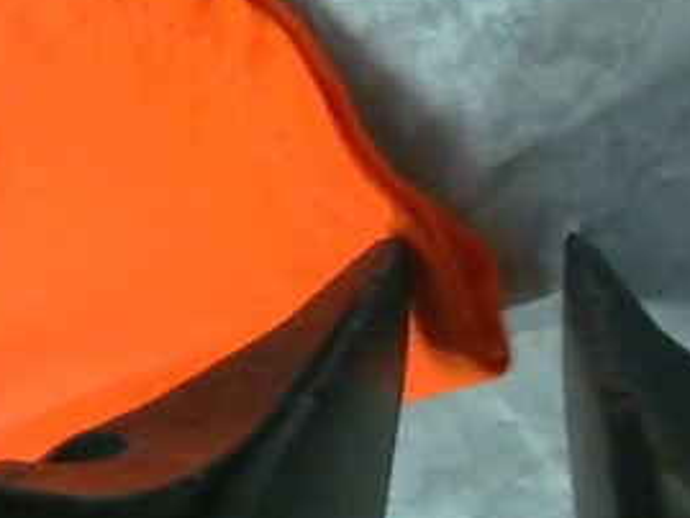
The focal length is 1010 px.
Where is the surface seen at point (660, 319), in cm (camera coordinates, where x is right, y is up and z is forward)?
(4.7, -0.9, 14.6)

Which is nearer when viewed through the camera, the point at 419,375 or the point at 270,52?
the point at 270,52

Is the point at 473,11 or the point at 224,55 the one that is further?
the point at 224,55

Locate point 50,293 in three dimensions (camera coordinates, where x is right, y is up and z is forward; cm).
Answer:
(-5.7, -0.6, 21.4)

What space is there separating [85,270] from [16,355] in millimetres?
43

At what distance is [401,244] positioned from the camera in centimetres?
14.6

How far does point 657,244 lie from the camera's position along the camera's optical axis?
138 mm

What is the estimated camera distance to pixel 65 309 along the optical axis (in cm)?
21.4

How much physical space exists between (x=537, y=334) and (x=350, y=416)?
66 millimetres

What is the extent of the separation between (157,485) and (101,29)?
0.11 m

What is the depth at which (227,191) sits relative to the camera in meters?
0.17

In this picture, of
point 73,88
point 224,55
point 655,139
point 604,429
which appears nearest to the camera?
point 604,429

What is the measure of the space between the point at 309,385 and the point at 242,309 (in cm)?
9.1

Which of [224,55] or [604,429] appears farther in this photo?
[224,55]

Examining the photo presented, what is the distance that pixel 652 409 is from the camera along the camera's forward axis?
0.08 metres

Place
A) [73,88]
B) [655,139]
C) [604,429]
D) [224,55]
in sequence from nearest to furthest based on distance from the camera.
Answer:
[604,429]
[655,139]
[224,55]
[73,88]

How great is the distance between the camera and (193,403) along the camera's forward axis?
0.09m

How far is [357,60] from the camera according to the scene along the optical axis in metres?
0.15

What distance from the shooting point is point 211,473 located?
0.07 m

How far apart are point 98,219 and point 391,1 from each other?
7.9cm

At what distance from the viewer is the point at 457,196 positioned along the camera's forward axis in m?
0.15

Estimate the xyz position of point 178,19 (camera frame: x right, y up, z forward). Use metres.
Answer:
(-0.024, 0.036, 0.153)
